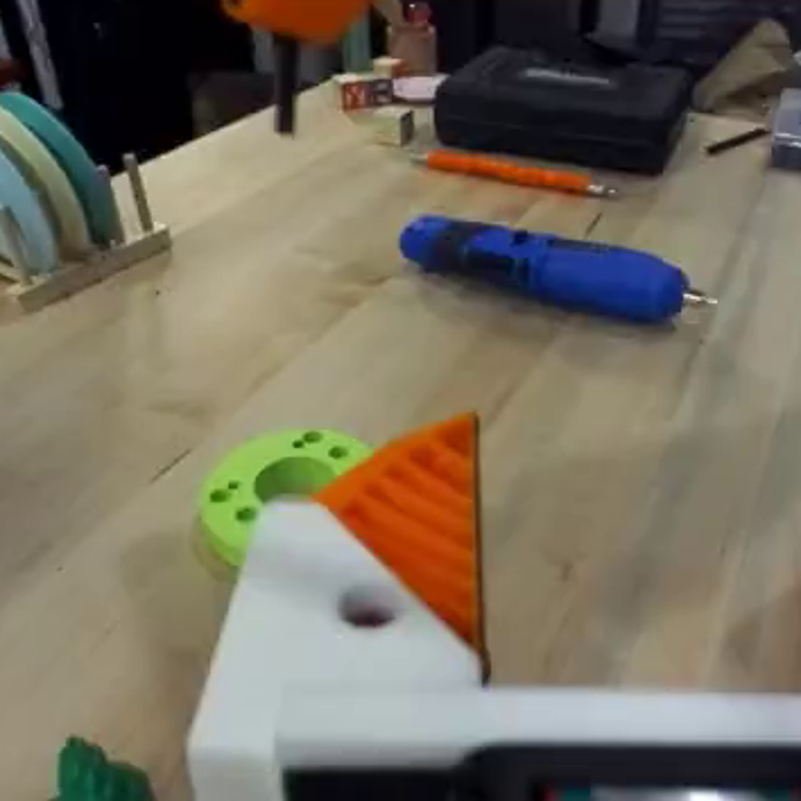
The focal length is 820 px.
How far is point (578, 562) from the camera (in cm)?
38.2
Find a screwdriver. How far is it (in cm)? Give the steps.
Position in the image: (584, 277)
Edge pixels: (402, 240), (715, 301)
Size in pixels = √((715 - 402)² + (301 - 240)²) = 319 px
True size ≈ 22.7 cm
Depth = focal length × true size / size in pixels = 820 × 22.7 / 319 = 58.4 cm
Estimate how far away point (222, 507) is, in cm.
37.8
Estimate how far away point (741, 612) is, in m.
0.36
